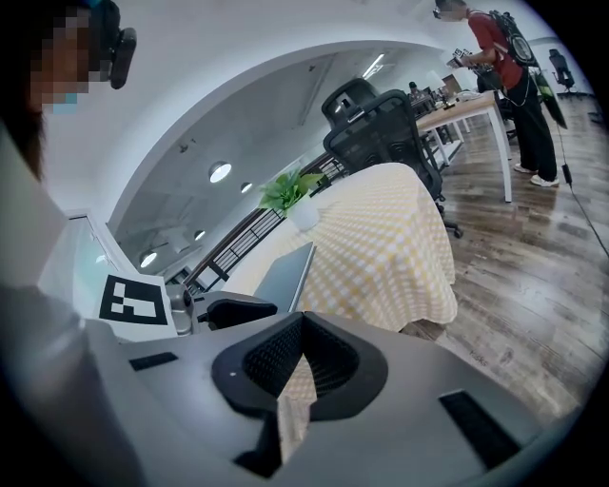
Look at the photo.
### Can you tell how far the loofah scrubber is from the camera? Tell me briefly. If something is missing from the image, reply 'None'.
None

### Find a notebook and give the pixel. If something is missing from the image, reply 'None'.
column 284, row 270

